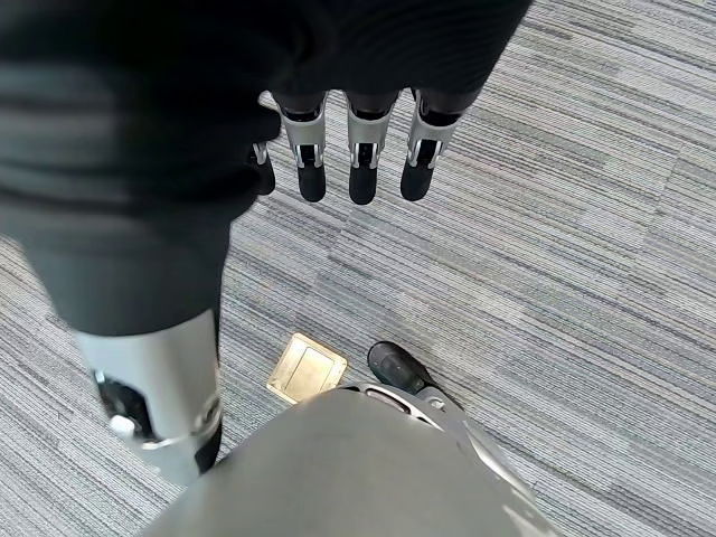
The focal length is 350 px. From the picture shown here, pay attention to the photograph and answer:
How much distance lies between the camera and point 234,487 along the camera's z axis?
0.081 metres

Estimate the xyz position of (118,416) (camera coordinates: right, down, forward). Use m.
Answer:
(-0.043, 0.025, 0.068)

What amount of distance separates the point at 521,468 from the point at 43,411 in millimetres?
832

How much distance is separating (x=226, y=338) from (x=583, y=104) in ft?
2.302

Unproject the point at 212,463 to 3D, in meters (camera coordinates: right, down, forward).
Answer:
(-0.031, 0.044, 0.086)

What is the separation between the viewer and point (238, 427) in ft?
1.915

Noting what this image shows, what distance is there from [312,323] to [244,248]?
183 millimetres

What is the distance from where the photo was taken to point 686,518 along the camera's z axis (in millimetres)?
483

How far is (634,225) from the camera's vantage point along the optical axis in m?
0.539

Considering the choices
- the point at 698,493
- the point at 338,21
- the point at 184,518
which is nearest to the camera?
the point at 338,21

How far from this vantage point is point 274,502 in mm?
78

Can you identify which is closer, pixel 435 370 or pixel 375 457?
pixel 375 457

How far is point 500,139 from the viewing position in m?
0.585

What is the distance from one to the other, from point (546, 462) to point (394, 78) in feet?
1.999

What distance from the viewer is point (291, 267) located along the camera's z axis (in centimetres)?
60.8

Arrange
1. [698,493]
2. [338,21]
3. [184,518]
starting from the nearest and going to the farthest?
[338,21]
[184,518]
[698,493]

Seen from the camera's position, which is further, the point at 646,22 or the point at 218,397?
the point at 646,22

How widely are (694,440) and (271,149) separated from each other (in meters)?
0.800

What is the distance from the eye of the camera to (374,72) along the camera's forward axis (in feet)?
0.261

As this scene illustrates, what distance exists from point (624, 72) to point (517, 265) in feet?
1.182

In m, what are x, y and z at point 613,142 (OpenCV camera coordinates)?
(0.433, -0.224, 0.557)

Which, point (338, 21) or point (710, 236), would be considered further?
point (710, 236)

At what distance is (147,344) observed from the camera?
6.1 centimetres
